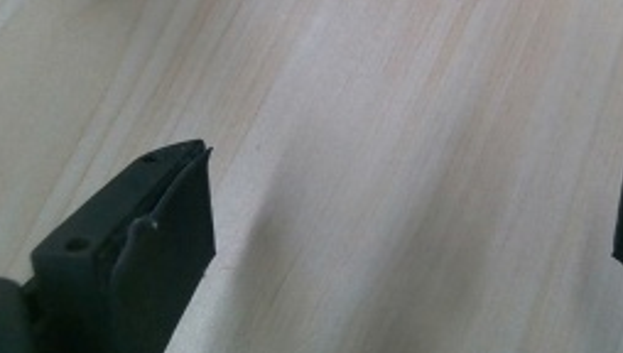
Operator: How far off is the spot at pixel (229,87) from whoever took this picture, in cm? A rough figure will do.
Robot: about 14cm
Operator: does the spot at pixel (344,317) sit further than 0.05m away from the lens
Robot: yes
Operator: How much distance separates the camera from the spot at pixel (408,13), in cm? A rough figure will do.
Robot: about 15cm
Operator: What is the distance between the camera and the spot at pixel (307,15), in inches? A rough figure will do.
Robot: about 6in
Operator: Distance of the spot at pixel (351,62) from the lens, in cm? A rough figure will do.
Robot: about 14cm
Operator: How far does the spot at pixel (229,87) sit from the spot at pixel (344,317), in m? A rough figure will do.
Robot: about 0.07m
